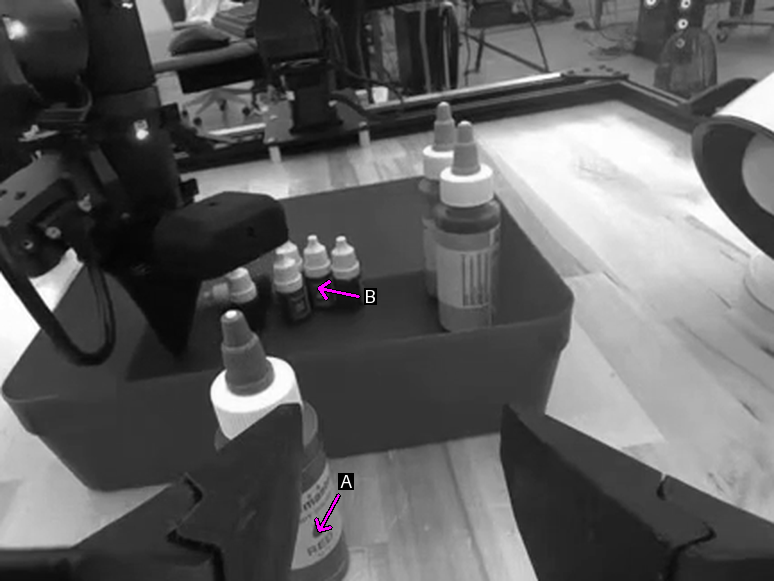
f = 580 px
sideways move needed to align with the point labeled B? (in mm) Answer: Left 29 mm
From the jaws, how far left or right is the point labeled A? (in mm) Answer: Left 21 mm
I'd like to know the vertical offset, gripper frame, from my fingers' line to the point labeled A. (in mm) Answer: Down 85 mm
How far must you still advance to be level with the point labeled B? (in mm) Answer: 270 mm
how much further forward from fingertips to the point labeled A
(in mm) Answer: 71 mm
